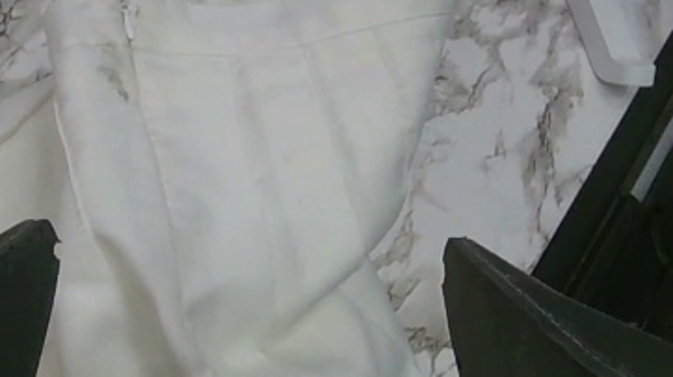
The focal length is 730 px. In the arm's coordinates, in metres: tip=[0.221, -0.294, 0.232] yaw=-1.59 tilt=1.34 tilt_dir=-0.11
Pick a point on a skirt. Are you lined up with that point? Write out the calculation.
Skirt: at (270, 214)
Going straight down, the gripper lands at: (126, 376)
Gap right in the picture: about 0.055 m
Gap up in the picture: about 0.071 m
Picture right, in the arm's axes = (cos(yaw), sin(yaw)) = (cos(-1.59), sin(-1.59)) = (-0.019, -1.000)
Picture up, in the arm's axes = (-sin(yaw), cos(yaw)) = (1.000, -0.019)
Move = gap right * picture right + gap up * picture up = 0.055 * (-0.019, -1.000) + 0.071 * (1.000, -0.019) = (0.070, -0.056) m
Goal = tip + move = (0.221, -0.294) + (0.070, -0.056) = (0.291, -0.350) m
Length of the move = sqrt(0.070^2 + (-0.056)^2) = 0.090 m
Lined up (within 0.02 m)? 0.090 >= 0.02, so no
